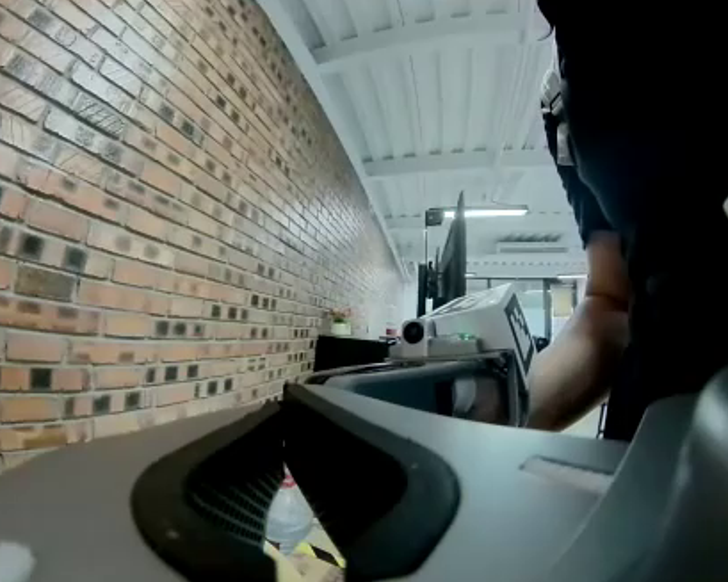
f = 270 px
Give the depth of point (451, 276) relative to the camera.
124.4 cm or so.

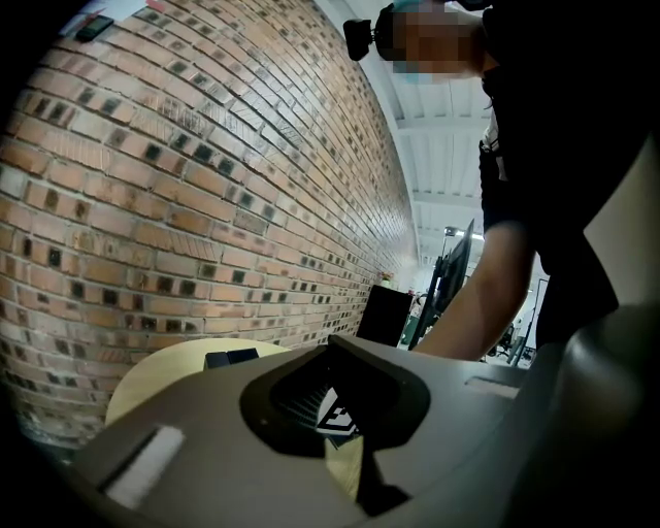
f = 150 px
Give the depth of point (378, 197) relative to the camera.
126.1 cm or so.

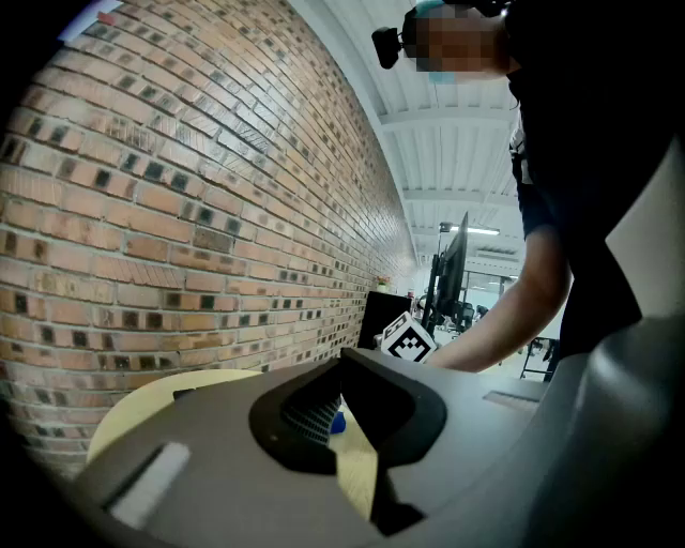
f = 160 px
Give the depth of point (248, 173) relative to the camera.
44.7 cm or so.

